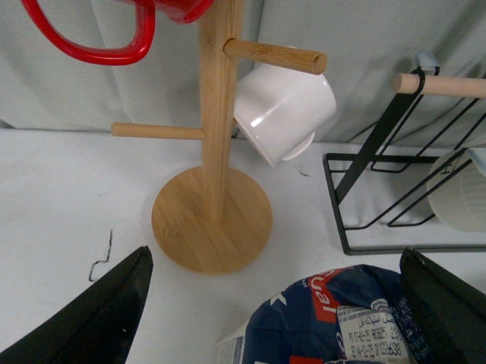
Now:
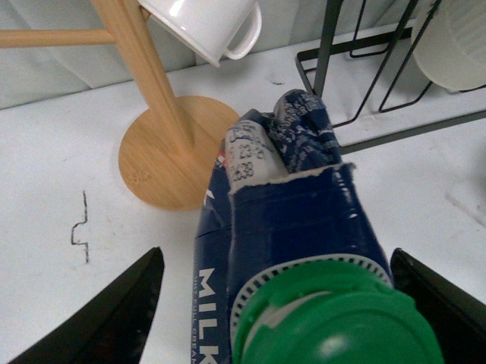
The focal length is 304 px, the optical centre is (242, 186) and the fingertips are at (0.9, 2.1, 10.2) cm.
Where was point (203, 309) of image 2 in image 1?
out of view
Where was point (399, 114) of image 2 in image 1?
[403, 231]
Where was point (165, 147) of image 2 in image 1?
[197, 210]
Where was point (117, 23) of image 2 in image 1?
[214, 129]
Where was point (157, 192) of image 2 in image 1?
[182, 250]
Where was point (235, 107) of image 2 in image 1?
[265, 188]
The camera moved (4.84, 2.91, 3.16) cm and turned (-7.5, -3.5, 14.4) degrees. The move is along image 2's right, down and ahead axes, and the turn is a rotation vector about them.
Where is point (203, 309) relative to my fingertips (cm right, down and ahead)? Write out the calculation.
Same point in image 1: out of view, so can't triangulate
Depth by eye ≈ 12.5 cm
Right of the camera = (x - centre x) * depth / focal length = (203 - 242) * 12.5 / 304 = -1.6 cm
Down from the camera = (y - centre y) * depth / focal length = (309 - 186) * 12.5 / 304 = 5.1 cm
Offset = (right, down, depth) - fingertips = (-1.6, 5.1, 12.5) - (0.9, 2.1, 10.2) = (-2.5, 3.0, 2.3) cm
Would the fingertips close on that exact spot? no
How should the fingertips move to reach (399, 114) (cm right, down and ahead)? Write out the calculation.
Same point in image 1: (403, 231)
Lens distortion: small
With the camera's turn undone = (403, 231) rotated by (7.5, 3.5, -14.4) degrees = (428, 147)
Parallax in y = 147 - 114 = 33 px
Pixels from centre = 147 - 186 = -39 px
Depth = (focal length * move down - pixels from centre * move ahead) / parallax = (304 * 2.91 - (-39) * 3.16) / 33 = (884.64 - (-123.24)) / 33 = 1007.88 / 33 = 30.5 cm
Right of the camera = (x - centre x) * depth / focal length = (399 - 242) * 30.5 / 304 = 15.8 cm
Down from the camera = (y - centre y) * depth / focal length = (114 - 186) * 30.5 / 304 = -7.2 cm
Offset = (right, down, depth) - fingertips = (15.8, -7.2, 30.5) - (0.9, 2.1, 10.2) = (14.9, -9.3, 20.3) cm
Would the fingertips close on that exact spot? no
